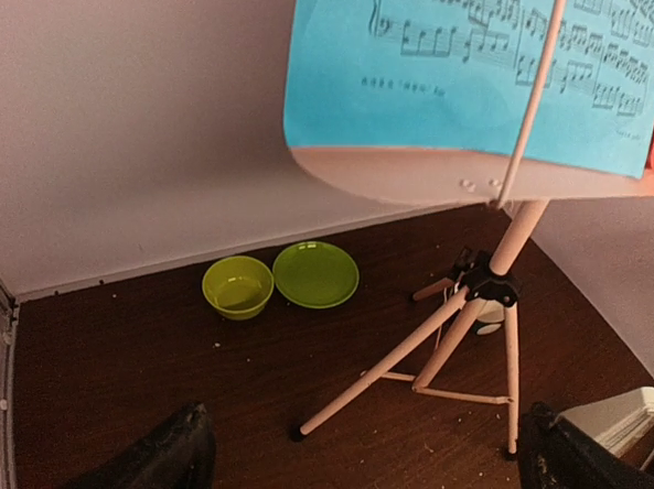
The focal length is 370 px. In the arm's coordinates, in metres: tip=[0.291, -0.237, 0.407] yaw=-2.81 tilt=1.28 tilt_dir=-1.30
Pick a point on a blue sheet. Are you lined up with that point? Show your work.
Blue sheet: pixel (415, 53)
Where the gripper would land if it went straight down: below the picture
Error right in the picture ≈ 0.002 m
Error up in the picture ≈ 0.086 m
Picture right, in the arm's axes = (cos(yaw), sin(yaw)) = (cos(-2.81), sin(-2.81)) = (-0.946, -0.326)
Picture up, in the arm's axes = (-sin(yaw), cos(yaw)) = (0.326, -0.946)
Move = error right · picture right + error up · picture up = 0.002 · (-0.946, -0.326) + 0.086 · (0.326, -0.946) = (0.026, -0.082) m
Target = tip + move = (0.291, -0.237) + (0.026, -0.082) = (0.317, -0.319) m
Distance to move = √(0.026² + (-0.082)²) = 0.086 m
Lined up (within 0.02 m)? 0.086 ≥ 0.02, so no
